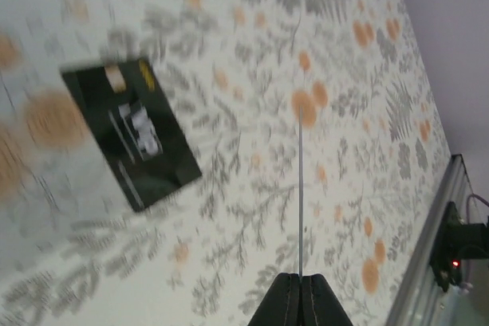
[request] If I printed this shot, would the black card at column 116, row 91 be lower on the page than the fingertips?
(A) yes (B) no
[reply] B
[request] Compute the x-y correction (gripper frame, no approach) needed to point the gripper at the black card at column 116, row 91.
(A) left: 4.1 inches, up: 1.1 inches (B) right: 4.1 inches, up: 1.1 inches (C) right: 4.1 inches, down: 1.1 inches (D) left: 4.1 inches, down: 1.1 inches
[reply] A
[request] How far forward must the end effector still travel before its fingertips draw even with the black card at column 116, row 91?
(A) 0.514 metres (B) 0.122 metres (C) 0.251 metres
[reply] B
